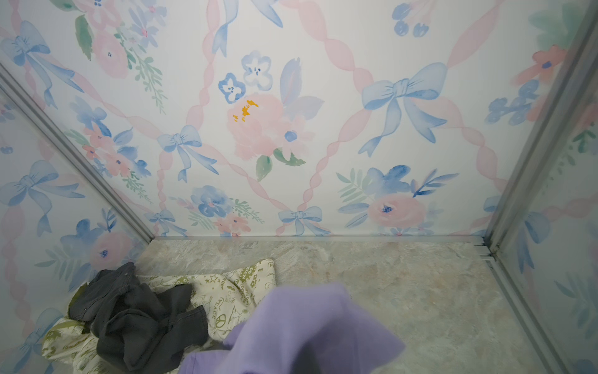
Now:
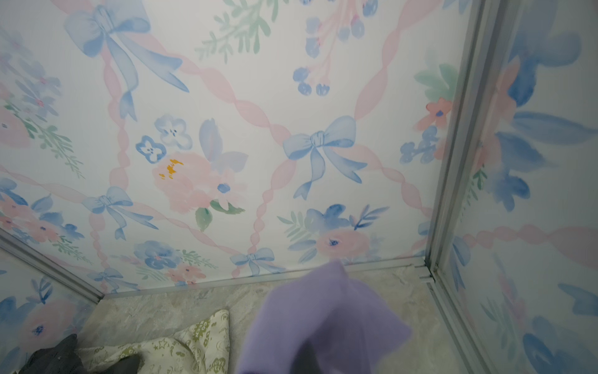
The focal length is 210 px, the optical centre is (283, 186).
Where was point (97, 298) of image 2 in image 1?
[149, 238]
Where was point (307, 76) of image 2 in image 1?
[407, 14]
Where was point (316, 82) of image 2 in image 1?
[416, 21]
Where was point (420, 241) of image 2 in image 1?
[483, 218]
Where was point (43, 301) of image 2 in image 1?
[109, 230]
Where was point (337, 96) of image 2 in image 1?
[434, 38]
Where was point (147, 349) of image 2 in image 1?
[199, 281]
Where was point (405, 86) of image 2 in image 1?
[516, 28]
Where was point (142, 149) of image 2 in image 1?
[224, 87]
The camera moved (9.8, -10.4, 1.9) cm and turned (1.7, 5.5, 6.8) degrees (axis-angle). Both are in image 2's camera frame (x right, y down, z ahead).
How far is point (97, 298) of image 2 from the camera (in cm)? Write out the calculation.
Match in image 1: (149, 238)
Lens distortion: small, but non-square pixels can throw off triangulation
Estimated depth ≈ 82.7 cm
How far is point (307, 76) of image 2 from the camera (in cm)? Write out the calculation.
Match in image 1: (407, 14)
Lens distortion: small, but non-square pixels can throw off triangulation
Estimated depth ≈ 34.6 cm
